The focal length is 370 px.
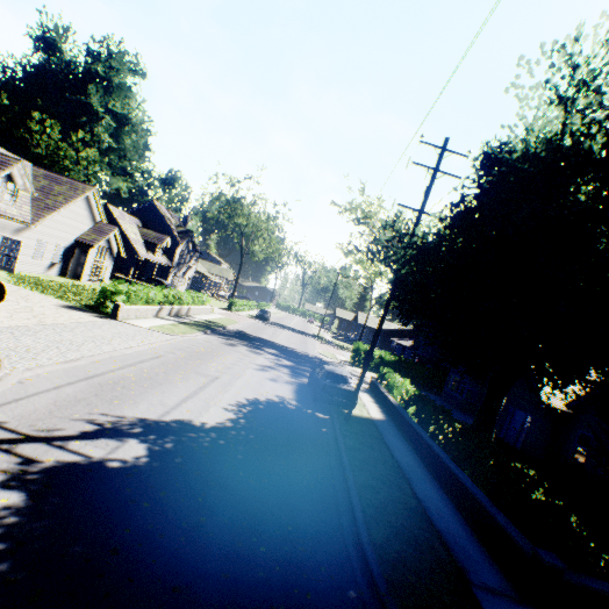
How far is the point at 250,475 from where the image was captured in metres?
8.26

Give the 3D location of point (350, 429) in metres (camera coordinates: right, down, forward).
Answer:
(1.81, 4.95, 14.34)

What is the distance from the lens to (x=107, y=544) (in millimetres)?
4912

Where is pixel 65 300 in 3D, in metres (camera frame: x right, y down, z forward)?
(-13.57, -0.17, 20.76)

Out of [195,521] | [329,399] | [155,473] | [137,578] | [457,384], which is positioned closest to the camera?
[137,578]

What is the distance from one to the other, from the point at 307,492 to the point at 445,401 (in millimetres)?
28977

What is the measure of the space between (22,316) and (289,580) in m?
15.1

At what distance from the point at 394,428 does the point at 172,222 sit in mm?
47873

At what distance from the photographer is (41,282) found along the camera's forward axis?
23704 millimetres

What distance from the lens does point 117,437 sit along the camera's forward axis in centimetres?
791

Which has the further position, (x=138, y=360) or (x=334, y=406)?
(x=334, y=406)

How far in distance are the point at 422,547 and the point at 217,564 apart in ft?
14.9

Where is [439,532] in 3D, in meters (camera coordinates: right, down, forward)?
(3.17, 5.37, 8.44)

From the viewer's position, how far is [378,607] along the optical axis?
5503mm

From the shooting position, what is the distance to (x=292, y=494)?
8077 mm

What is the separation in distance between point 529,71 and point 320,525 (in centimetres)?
1308

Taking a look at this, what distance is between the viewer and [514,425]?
77.6ft

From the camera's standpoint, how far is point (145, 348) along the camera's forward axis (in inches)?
645

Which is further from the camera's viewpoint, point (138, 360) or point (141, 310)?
point (141, 310)

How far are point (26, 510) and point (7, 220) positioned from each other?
82.4 feet

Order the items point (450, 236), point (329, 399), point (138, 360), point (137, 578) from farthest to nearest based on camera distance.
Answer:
1. point (329, 399)
2. point (138, 360)
3. point (450, 236)
4. point (137, 578)

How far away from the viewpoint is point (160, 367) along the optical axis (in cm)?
1421

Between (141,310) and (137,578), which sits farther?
(141,310)
